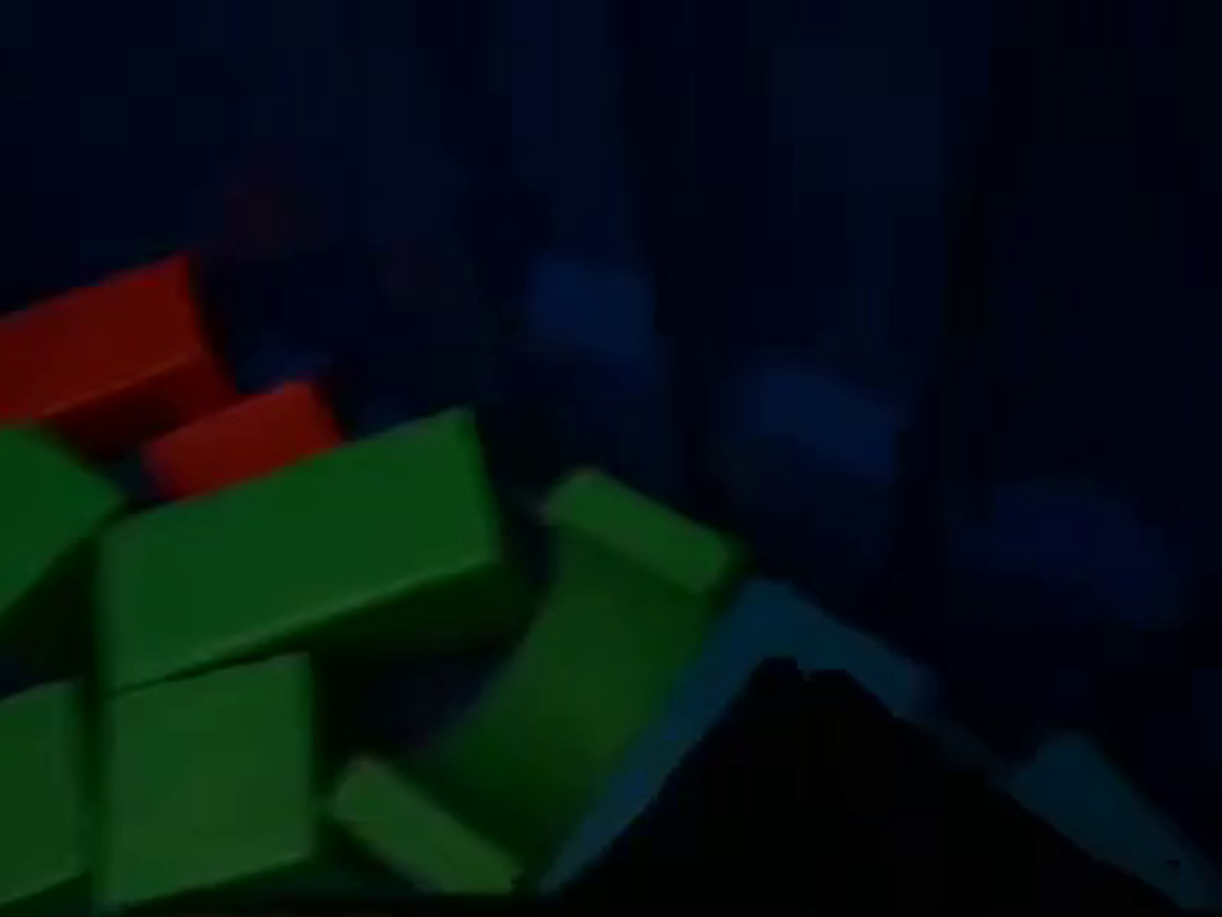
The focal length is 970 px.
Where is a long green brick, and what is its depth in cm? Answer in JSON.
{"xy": [333, 557], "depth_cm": 13.4}
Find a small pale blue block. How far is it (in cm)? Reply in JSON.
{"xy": [772, 625], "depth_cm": 12.3}
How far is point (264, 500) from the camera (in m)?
0.140
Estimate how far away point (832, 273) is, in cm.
8.8
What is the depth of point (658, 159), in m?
0.089
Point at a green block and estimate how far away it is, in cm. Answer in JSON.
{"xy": [207, 736], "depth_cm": 12.4}
